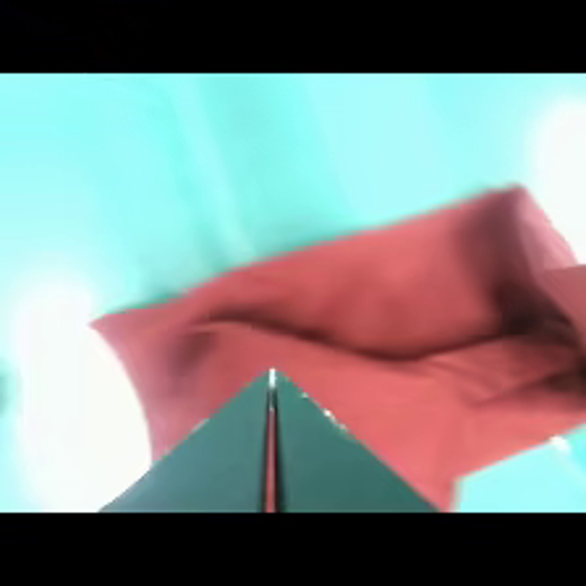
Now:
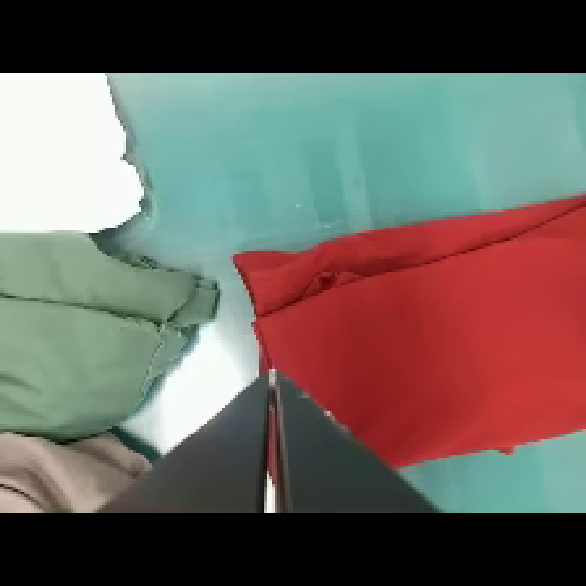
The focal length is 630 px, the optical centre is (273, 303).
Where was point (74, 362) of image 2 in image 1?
out of view
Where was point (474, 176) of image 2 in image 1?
[312, 181]
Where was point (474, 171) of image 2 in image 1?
[311, 174]
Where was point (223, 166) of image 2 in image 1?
out of view
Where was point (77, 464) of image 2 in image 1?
out of view
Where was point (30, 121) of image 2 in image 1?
out of view
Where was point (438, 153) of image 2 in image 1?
[266, 154]
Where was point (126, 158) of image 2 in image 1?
out of view
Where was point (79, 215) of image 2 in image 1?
out of view
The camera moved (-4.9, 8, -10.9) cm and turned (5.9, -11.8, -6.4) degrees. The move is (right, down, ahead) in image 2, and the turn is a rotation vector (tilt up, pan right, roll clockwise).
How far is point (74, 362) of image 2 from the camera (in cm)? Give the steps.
In image 1: out of view, so can't triangulate
Depth by eye: about 49.1 cm
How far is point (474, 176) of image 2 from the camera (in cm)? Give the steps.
In image 1: (312, 181)
Lens distortion: small
With the camera's turn undone = (312, 181) rotated by (-5.9, 11.8, 6.4) degrees = (454, 257)
Parallax in y = 257 - 176 = 81 px
Pixels from centre = 257 - 303 = -46 px
Depth = (focal length * move down - pixels from centre * move ahead) / parallax = (630 * 8 - (-46) * (-10.9)) / 81 = (5040 - 501.4) / 81 = 4538.6 / 81 = 56.0 cm
